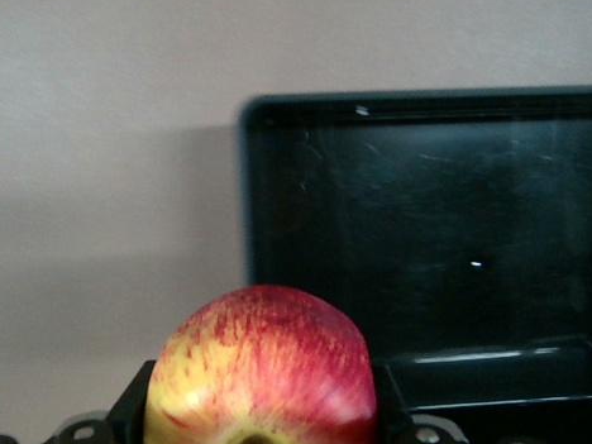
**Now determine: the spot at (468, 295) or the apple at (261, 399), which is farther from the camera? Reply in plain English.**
That would be the spot at (468, 295).

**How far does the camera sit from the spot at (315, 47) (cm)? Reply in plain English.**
I'd estimate 32.1 cm.

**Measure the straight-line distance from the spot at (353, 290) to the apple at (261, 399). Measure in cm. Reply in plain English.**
It comes to 23.1 cm.

